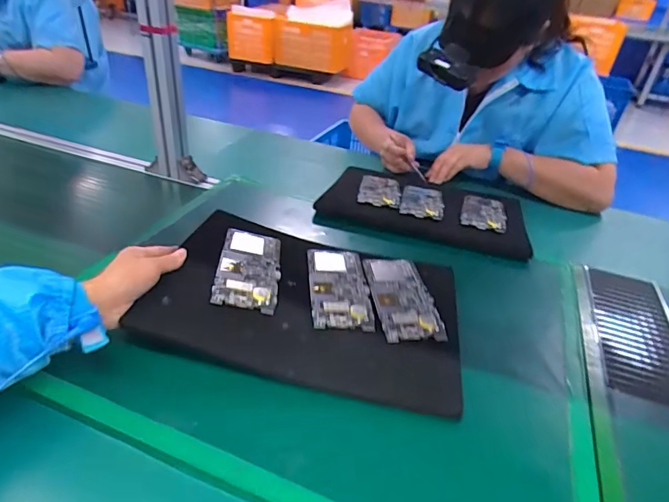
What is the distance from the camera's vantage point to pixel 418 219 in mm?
728

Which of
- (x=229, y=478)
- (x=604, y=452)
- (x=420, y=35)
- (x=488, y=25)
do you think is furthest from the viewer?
(x=420, y=35)

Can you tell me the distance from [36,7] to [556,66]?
4.868ft

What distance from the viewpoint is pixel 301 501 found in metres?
0.36

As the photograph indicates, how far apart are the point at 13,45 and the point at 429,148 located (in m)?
1.21

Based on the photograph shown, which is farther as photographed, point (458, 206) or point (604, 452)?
point (458, 206)

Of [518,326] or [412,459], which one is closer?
[412,459]

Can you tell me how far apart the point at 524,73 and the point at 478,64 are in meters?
0.15

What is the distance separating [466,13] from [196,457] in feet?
2.58

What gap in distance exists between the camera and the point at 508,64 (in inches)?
31.63

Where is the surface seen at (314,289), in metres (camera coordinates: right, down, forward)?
(-0.024, 0.046, 0.531)

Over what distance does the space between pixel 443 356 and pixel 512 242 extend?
0.30 metres

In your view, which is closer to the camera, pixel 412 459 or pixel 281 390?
pixel 412 459

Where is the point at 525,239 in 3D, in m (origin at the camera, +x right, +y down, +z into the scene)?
(0.302, -0.018, 0.707)

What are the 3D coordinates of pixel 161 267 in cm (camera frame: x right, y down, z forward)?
(-19.3, 1.8, 49.7)

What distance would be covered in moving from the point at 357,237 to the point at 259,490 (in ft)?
1.32

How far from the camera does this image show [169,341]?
1.460ft

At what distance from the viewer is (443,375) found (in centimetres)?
46.3

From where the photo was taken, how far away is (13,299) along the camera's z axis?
1.223 ft

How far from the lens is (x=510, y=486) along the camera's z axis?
37.5 cm

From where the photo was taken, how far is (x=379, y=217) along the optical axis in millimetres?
729

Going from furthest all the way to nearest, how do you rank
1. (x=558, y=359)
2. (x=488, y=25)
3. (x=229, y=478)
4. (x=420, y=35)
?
(x=420, y=35) > (x=488, y=25) > (x=558, y=359) > (x=229, y=478)

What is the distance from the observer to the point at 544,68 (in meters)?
0.88
